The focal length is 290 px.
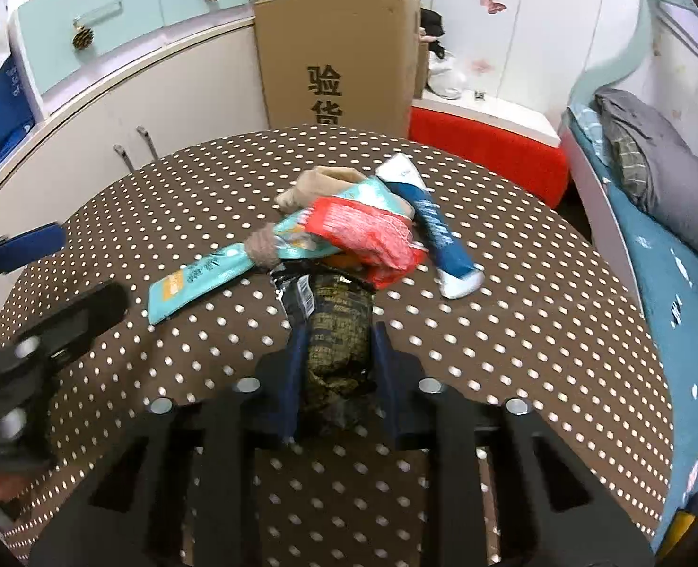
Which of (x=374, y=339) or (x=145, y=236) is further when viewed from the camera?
(x=145, y=236)

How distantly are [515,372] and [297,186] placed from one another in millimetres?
144

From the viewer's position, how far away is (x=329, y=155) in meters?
0.206

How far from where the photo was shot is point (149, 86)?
15.78 inches

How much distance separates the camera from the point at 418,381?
0.267ft

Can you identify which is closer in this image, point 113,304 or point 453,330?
point 113,304

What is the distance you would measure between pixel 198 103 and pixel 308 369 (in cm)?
75.6

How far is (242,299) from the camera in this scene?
141 millimetres

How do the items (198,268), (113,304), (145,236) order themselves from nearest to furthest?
1. (113,304)
2. (198,268)
3. (145,236)

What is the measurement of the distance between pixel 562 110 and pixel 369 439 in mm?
1643

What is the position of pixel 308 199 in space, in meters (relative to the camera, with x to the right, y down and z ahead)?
(-0.020, -0.042, 0.141)

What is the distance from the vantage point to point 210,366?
0.396 feet

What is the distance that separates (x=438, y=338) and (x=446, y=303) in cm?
1.9

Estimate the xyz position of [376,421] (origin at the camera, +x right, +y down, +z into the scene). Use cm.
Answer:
(1.1, 5.7, 11.1)

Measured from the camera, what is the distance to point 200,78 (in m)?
0.521

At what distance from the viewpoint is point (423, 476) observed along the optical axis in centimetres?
9.7

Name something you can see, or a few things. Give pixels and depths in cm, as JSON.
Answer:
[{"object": "dotted tablecloth", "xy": [504, 345], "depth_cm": 12.7}, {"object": "cardboard box", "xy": [338, 57], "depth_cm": 61.2}, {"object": "crumpled dark wrapper", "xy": [336, 340], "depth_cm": 11.0}]

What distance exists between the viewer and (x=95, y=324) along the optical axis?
0.232 ft
